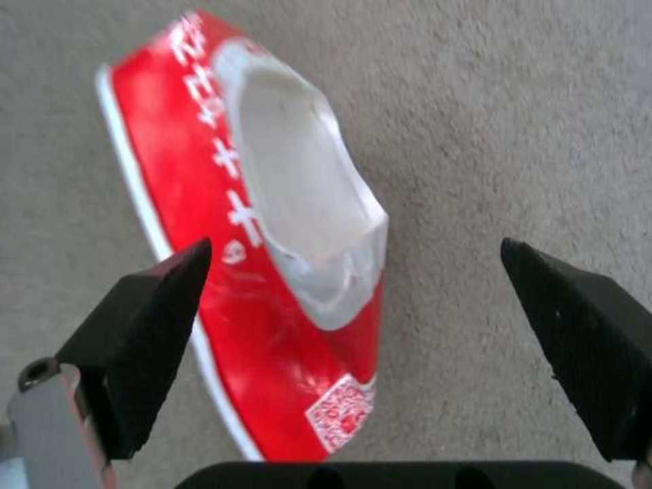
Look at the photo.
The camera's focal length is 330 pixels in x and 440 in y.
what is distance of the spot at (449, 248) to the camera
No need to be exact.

Maybe 19 cm.

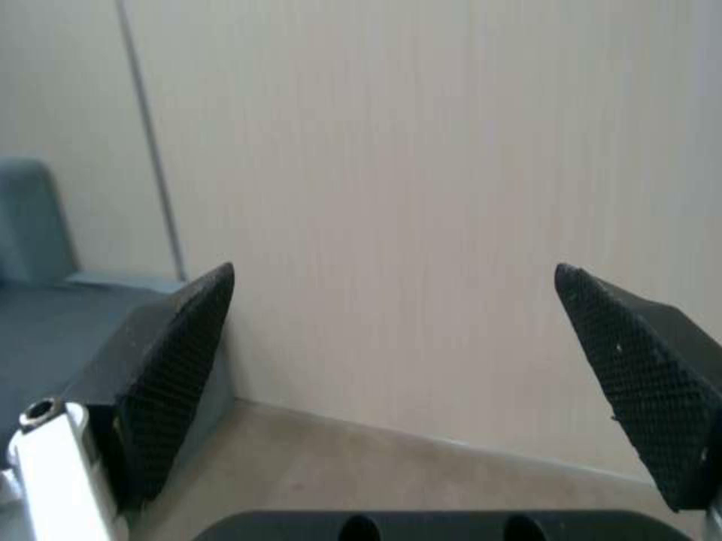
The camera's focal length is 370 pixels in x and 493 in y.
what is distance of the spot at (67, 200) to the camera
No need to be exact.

Maybe 111 cm.

